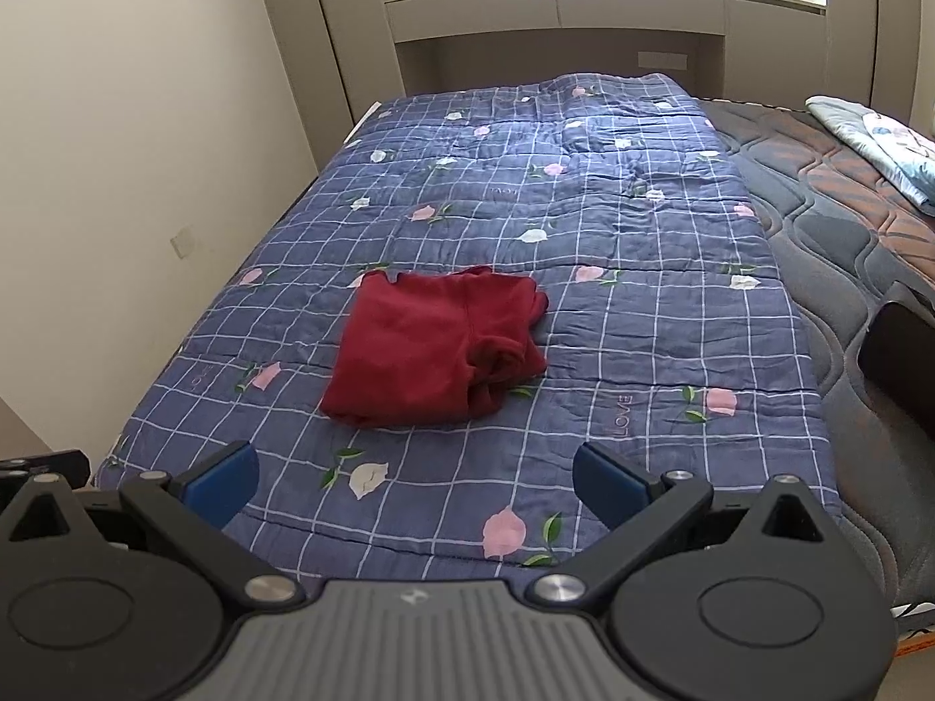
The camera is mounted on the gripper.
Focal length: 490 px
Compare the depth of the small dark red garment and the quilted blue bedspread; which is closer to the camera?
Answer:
It looks like the small dark red garment is nearer.
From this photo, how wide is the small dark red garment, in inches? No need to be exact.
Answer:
Just about 9 inches.
